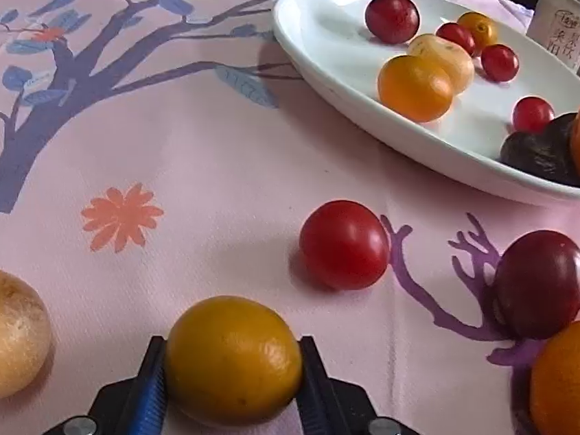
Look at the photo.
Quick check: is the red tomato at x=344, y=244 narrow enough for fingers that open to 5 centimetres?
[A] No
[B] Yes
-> B
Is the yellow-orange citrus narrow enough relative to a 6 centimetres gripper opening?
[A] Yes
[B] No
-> A
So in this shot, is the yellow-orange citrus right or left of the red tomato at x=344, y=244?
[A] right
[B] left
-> B
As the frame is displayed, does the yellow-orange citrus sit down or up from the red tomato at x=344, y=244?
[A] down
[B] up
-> A
